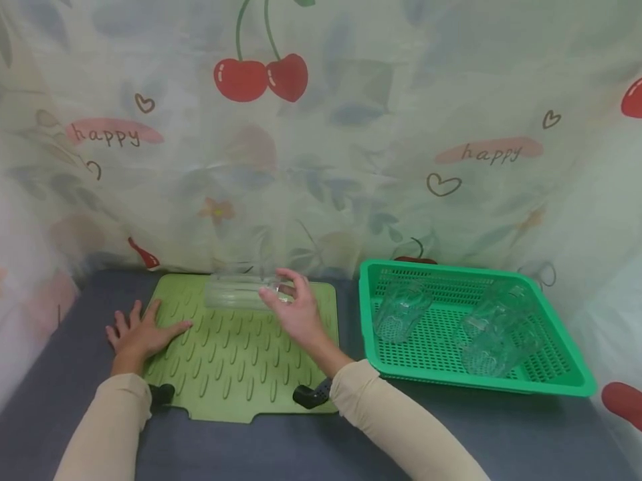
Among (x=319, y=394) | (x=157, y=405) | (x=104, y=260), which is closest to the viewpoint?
(x=319, y=394)

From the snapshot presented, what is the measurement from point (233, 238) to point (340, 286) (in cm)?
29.6

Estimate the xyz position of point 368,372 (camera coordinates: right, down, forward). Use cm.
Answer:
(6.4, 19.9, 46.3)

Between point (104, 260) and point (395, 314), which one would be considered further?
point (104, 260)

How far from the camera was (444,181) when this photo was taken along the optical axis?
59.9 cm

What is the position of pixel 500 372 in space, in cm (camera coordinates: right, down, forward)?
(31.9, 26.3, 63.6)

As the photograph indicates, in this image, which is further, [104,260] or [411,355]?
[104,260]

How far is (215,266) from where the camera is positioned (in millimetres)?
753

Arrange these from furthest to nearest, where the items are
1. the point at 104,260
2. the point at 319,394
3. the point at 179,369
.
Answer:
the point at 104,260 → the point at 179,369 → the point at 319,394

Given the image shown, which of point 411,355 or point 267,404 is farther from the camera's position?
point 411,355

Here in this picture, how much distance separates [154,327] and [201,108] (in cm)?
44.7

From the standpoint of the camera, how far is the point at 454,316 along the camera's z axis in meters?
0.718

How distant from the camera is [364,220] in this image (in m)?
0.680

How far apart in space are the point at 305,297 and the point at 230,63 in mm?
398

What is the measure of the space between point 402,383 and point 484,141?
0.493 meters

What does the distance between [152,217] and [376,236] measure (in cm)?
45.8

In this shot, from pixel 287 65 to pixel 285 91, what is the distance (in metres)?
0.037

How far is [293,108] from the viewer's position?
50.4cm

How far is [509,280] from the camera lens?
2.381 feet

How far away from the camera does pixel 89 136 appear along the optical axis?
0.490 metres

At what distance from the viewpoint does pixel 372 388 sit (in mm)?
440

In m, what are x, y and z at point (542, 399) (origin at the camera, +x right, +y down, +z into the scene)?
(0.390, 0.315, 0.638)

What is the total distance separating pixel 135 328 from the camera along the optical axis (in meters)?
0.599
